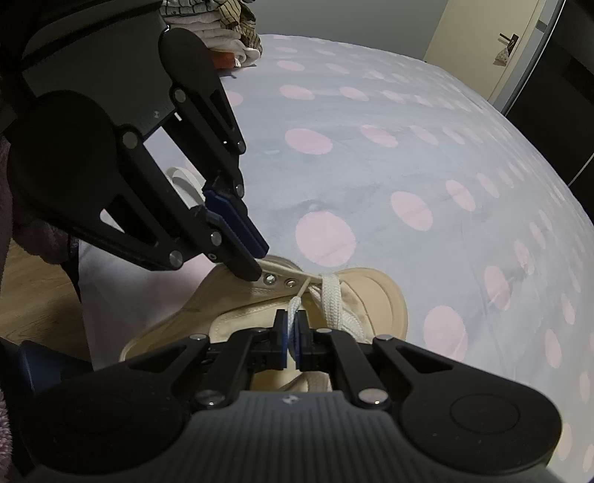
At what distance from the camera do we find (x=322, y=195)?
354 millimetres

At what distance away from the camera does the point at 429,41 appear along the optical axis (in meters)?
1.846

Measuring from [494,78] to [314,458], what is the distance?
8.950 feet

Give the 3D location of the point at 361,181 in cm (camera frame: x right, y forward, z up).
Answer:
(10.1, 38.7, 10.4)

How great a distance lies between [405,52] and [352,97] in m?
2.198

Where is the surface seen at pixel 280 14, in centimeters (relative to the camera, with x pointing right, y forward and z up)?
(-7.5, 133.6, 157.3)

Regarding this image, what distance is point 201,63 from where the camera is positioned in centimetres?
12.6

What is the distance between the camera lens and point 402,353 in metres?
0.088

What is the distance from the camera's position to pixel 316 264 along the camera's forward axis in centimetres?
29.4

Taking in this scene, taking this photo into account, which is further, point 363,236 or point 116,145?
point 363,236

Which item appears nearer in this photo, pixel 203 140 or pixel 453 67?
pixel 203 140

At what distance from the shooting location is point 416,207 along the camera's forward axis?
0.385m

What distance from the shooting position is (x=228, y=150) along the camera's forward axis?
0.156 meters

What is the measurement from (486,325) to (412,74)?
1011 millimetres

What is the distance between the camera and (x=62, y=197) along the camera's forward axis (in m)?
0.067

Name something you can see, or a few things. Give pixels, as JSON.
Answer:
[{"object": "white lace", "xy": [295, 308]}]

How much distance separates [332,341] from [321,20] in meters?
2.180

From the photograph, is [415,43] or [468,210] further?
[415,43]
